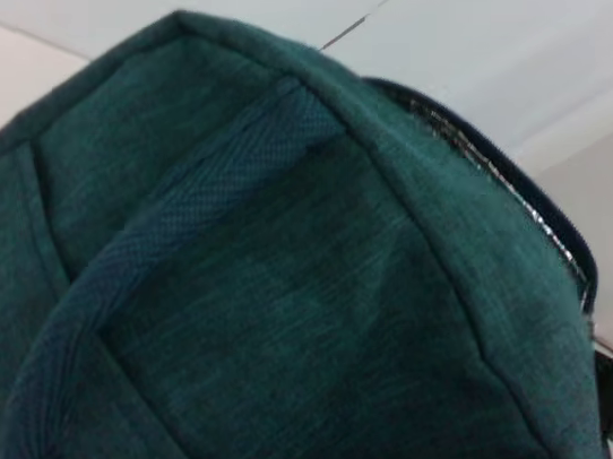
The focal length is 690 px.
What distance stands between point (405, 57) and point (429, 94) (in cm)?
12.3

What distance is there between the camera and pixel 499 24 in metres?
0.685

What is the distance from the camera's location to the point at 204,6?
1.515ft

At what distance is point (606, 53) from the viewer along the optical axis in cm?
91.7

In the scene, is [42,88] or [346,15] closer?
[42,88]

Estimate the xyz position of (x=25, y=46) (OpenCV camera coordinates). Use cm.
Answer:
(-16.3, -10.7, 40.0)

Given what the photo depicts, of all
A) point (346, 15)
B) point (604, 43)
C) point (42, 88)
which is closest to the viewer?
point (42, 88)

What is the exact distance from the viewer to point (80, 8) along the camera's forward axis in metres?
0.411

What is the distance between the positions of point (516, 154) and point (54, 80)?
3.191 ft

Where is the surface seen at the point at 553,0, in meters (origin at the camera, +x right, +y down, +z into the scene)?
(0.245, -0.227, 0.687)

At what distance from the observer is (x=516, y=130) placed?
1.081 meters

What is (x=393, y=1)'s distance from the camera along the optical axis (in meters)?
0.562

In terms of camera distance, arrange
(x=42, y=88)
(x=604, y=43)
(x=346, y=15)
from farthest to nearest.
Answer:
(x=604, y=43)
(x=346, y=15)
(x=42, y=88)

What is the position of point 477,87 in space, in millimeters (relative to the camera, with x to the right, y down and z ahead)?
(205, -170, 826)

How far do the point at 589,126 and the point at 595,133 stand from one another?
0.344 ft

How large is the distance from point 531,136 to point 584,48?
31.2cm

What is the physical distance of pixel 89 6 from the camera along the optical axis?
0.413 m

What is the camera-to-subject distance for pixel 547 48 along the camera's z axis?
0.804 m

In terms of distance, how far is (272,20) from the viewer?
1.678 ft

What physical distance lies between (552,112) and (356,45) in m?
0.586

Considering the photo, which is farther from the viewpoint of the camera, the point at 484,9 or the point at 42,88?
the point at 484,9

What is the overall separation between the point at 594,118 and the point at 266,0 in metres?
0.939
